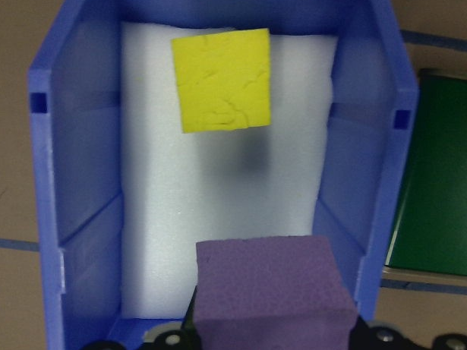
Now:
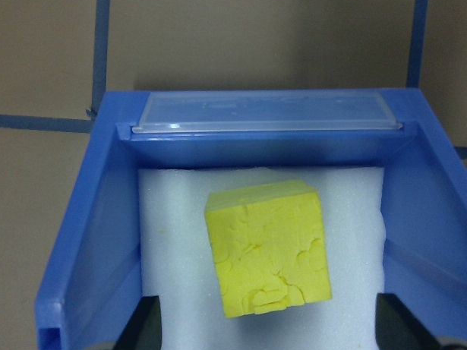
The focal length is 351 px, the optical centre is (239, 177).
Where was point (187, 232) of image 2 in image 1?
[160, 85]
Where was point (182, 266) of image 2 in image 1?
[155, 114]
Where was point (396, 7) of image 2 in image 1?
out of view
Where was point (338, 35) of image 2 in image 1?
out of view
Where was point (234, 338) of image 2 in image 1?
[196, 179]
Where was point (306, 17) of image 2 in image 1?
out of view
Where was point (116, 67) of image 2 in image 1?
out of view
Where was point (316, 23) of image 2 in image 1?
out of view
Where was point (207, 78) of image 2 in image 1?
out of view
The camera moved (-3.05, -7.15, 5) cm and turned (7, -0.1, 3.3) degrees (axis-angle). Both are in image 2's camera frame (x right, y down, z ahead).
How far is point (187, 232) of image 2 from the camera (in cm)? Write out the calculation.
Same point in image 1: (160, 85)
Lens distortion: small
Without the rotation = (160, 85) rotated by (-7, 0.1, -3.3) degrees = (159, 134)
Disparity in y = 134 − 232 = -98 px
Pixels from centre = 134 − 177 = -43 px
Depth = (focal length × move down − pixels from centre × move ahead) ÷ disparity = (351 × (-7.15) − (-43) × 5) ÷ (-98) = (-2509.65 − (-215)) ÷ (-98) = -2294.65 ÷ (-98) = 23.4 cm
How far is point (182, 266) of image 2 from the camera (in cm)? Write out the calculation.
Same point in image 1: (155, 114)
Lens distortion: small
Without the rotation = (155, 114) rotated by (-7, 0.1, -3.3) degrees = (155, 162)
Disparity in y = 162 − 266 = -104 px
Pixels from centre = 162 − 177 = -15 px
Depth = (focal length × move down − pixels from centre × move ahead) ÷ disparity = (351 × (-7.15) − (-15) × 5) ÷ (-104) = (-2509.65 − (-75)) ÷ (-104) = -2434.65 ÷ (-104) = 23.4 cm
